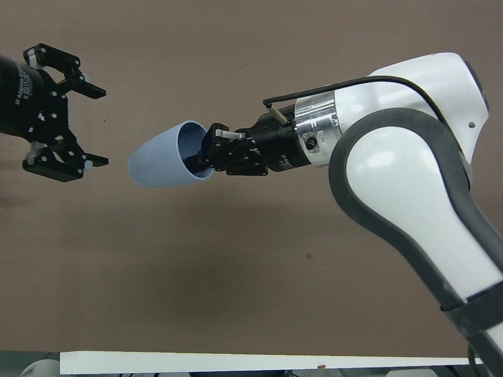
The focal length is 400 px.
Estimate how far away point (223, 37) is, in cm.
88.0
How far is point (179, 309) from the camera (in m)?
0.822
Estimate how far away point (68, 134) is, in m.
0.442
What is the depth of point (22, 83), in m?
0.377
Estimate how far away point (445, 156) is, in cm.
29.0
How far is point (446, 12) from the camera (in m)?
0.883
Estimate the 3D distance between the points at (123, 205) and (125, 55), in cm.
33.3
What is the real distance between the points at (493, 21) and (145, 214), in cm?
87.6
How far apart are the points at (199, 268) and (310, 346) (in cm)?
28.0
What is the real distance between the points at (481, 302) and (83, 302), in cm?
76.0
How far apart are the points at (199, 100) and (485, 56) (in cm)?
64.1
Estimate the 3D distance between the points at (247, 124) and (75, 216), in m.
0.415
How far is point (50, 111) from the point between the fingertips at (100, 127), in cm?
8.8
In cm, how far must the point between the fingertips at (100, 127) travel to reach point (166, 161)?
10.5
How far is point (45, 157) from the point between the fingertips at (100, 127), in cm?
11.3
